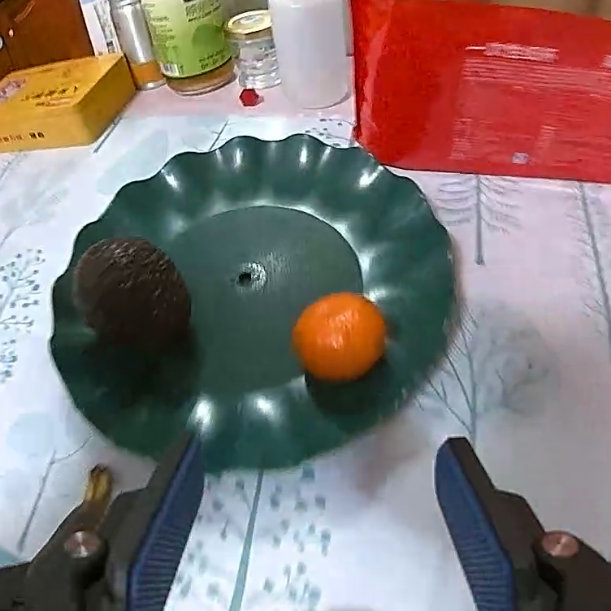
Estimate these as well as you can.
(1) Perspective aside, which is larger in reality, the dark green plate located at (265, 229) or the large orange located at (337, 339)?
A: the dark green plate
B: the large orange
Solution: A
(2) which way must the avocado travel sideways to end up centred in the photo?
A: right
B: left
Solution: A
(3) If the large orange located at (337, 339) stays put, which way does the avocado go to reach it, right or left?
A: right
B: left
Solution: A
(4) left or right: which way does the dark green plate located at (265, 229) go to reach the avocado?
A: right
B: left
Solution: B
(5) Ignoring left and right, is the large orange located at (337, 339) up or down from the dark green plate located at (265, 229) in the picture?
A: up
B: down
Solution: B
